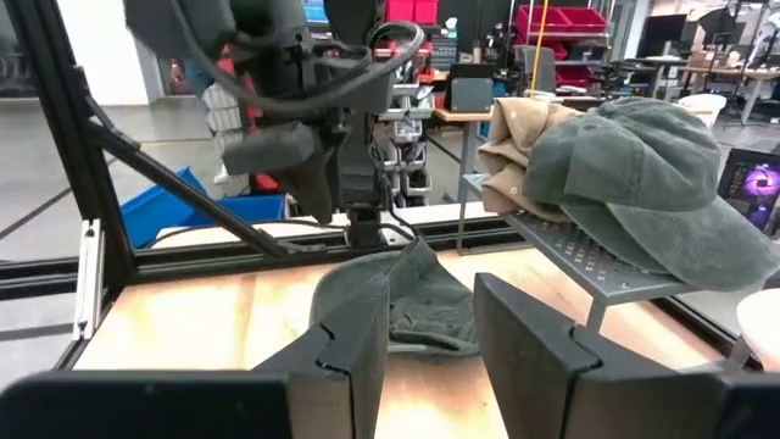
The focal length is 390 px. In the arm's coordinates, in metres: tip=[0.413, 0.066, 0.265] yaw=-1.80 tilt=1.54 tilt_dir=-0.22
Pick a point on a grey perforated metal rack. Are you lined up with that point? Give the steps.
Grey perforated metal rack: pixel (585, 264)
Spot straight below the gripper: below the picture
Error right in the picture ≈ 0.170 m
Error up in the picture ≈ 0.239 m
Picture right, in the arm's axes = (cos(yaw), sin(yaw)) = (cos(-1.80), sin(-1.80)) = (-0.227, -0.974)
Picture up, in the arm's axes = (-sin(yaw), cos(yaw)) = (0.974, -0.227)
Move = error right × picture right + error up × picture up = 0.170 × (-0.227, -0.974) + 0.239 × (0.974, -0.227) = (0.194, -0.220) m
Goal = tip + move = (0.413, 0.066) + (0.194, -0.220) = (0.607, -0.154) m
Length of the move = √(0.194² + (-0.220)²) = 0.293 m
Lined up (within 0.02 m)? 0.293 ≥ 0.02, so no
